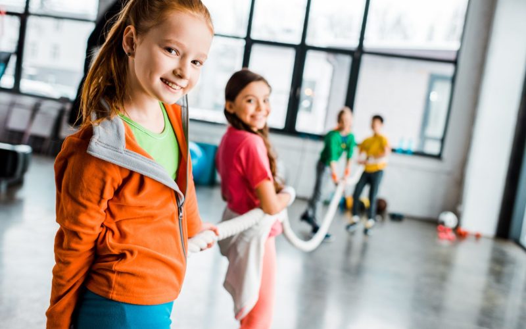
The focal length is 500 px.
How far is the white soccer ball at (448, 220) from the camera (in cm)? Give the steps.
Edges: (437, 220), (458, 220)
True span ≈ 27.6 cm
Span in pixels = 458 - 437 = 21 px
Depth = focal length × true span / span in pixels = 500 × 27.6 / 21 = 657.1 cm
